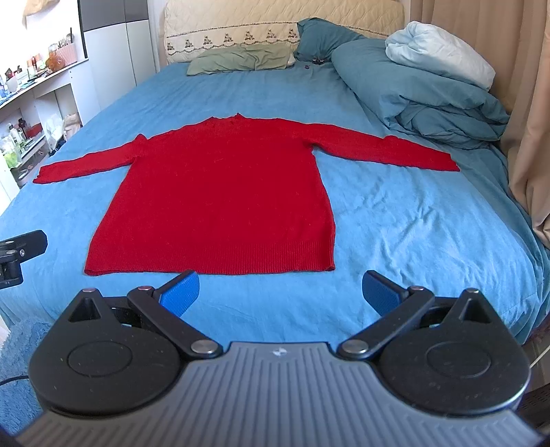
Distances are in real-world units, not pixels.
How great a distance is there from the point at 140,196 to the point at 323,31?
1.61m

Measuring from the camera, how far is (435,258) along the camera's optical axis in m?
0.35

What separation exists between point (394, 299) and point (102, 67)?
1.68 metres

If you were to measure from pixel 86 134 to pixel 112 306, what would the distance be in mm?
1052

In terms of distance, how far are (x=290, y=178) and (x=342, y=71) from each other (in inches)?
34.26

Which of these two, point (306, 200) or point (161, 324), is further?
point (306, 200)

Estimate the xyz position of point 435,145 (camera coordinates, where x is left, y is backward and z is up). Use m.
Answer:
(-0.451, -0.623, 0.220)

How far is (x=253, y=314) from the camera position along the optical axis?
11.55 inches

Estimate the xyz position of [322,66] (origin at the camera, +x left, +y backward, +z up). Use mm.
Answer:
(-272, -1394, 979)

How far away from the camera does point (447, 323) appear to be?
0.06 meters

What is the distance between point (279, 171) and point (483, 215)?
456 mm

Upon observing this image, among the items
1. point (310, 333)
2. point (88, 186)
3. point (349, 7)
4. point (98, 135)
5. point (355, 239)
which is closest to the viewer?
point (310, 333)

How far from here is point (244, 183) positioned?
0.49 m

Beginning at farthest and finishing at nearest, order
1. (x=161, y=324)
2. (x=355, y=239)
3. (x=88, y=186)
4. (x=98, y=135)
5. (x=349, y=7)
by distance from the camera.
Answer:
1. (x=349, y=7)
2. (x=98, y=135)
3. (x=88, y=186)
4. (x=355, y=239)
5. (x=161, y=324)

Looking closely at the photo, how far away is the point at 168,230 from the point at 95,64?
1.33 metres

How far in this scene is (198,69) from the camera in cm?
130.3

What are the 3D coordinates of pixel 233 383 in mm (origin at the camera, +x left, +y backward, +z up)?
(10, -47, -35)

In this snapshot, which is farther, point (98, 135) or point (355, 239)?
point (98, 135)

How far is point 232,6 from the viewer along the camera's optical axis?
129.9 centimetres

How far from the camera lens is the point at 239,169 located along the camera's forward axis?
52.9cm

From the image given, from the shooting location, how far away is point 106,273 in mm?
320

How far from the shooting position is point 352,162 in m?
0.57

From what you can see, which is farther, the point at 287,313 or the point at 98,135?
the point at 98,135
